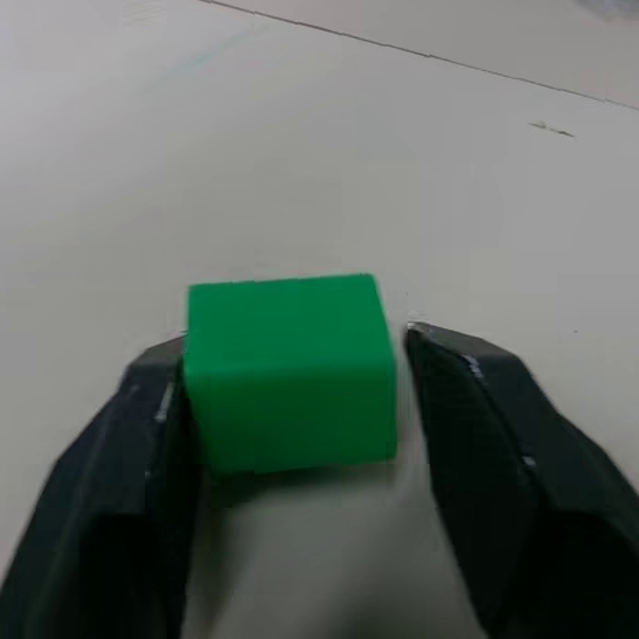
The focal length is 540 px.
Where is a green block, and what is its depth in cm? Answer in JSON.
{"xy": [289, 370], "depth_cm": 7.4}
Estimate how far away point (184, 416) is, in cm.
7.5
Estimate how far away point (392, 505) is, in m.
0.087
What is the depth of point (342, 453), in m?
0.082
